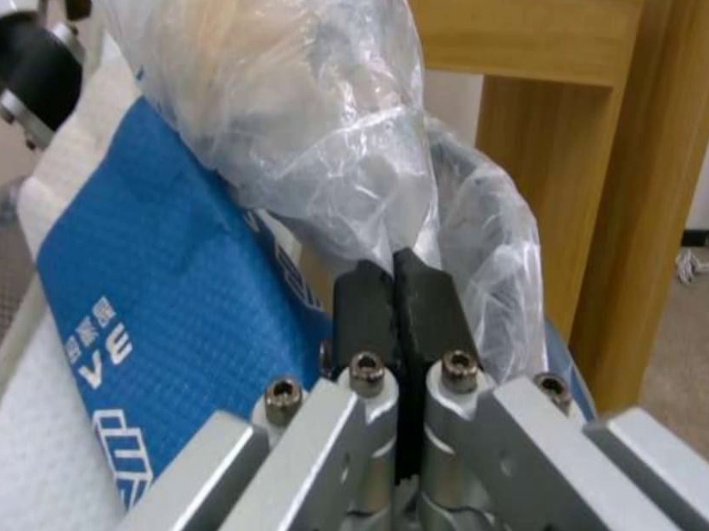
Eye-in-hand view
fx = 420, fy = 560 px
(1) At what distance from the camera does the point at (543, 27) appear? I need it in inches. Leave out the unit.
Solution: 20.6
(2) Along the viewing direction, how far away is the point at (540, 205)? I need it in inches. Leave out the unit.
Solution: 26.8
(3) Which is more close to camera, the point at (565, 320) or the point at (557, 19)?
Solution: point at (557, 19)
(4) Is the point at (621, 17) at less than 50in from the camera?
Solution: Yes.
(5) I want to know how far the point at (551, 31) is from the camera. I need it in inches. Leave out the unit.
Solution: 20.7
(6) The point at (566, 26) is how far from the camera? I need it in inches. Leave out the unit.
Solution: 20.8
